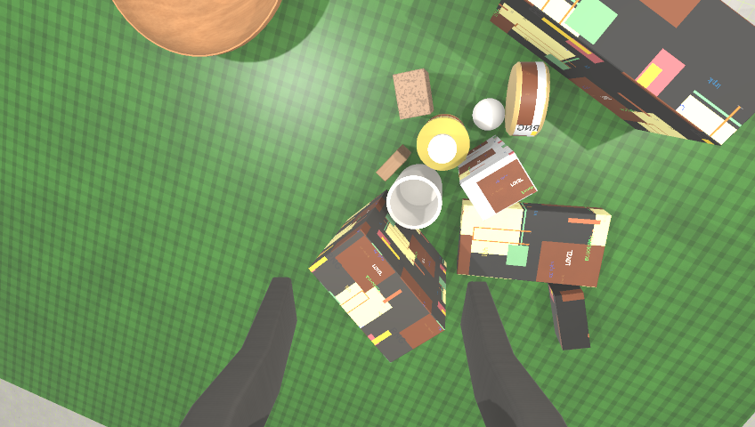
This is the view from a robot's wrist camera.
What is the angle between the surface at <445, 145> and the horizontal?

0°

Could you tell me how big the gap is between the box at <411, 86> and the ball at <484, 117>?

2.0 inches

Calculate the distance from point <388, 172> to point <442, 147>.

4.1 inches

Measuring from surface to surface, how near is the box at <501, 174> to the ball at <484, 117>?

0.4 inches

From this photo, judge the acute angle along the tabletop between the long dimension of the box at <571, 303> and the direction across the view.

76°

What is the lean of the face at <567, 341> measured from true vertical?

90°

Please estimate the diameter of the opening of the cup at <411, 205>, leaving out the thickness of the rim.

2.3 inches

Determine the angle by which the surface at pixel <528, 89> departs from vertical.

74°

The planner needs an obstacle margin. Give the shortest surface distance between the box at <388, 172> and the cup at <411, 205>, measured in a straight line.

0.3 inches

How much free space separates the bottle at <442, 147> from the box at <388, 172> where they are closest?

0.7 inches

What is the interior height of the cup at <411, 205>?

3.5 inches

